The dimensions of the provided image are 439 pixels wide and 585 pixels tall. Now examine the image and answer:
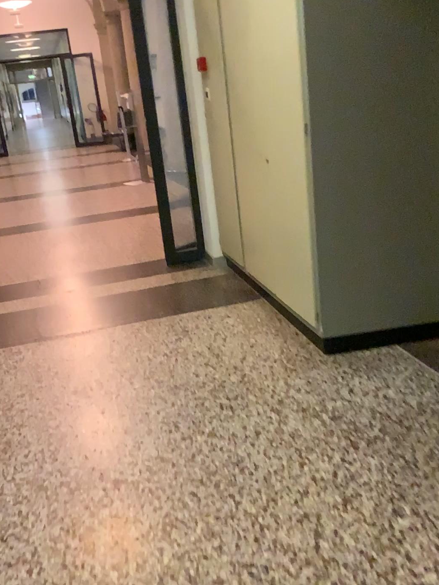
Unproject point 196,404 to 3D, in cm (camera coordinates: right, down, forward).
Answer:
(-11, 52, 315)

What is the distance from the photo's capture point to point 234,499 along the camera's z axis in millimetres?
2389

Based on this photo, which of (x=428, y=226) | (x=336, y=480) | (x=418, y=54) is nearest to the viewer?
(x=336, y=480)

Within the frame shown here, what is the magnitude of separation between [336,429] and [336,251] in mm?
942

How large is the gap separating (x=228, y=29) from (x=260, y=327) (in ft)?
5.85

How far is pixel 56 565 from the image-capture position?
7.09 feet

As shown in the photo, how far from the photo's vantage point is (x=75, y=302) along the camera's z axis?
476cm

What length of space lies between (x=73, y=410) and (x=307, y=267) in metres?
1.35

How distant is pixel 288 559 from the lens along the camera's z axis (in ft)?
6.75

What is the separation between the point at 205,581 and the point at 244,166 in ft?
9.08

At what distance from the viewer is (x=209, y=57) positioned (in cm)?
459

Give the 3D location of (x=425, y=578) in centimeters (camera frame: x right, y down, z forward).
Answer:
(60, 83, 191)

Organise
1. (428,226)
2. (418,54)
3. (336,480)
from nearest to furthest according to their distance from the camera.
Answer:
1. (336,480)
2. (418,54)
3. (428,226)

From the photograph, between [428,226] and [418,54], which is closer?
[418,54]

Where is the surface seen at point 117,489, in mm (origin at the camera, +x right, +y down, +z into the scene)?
(-389, 751, 2535)

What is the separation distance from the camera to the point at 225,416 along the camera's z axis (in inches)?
118

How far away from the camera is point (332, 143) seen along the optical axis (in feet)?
10.4

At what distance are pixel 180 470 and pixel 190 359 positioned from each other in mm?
1100

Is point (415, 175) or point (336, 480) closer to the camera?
point (336, 480)

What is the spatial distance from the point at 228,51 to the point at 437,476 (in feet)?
9.30

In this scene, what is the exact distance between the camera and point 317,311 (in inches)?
134

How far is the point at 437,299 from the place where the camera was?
11.4ft
